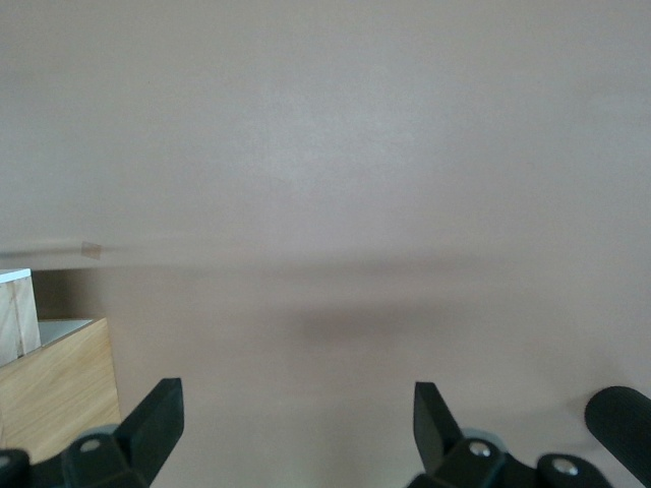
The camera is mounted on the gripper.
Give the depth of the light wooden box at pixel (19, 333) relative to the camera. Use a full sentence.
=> Seen from the camera, the light wooden box at pixel (19, 333) lies at a depth of 46.4 cm.
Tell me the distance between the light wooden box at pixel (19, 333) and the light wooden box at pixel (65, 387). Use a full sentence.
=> From the light wooden box at pixel (19, 333) to the light wooden box at pixel (65, 387) it is 9.8 cm.
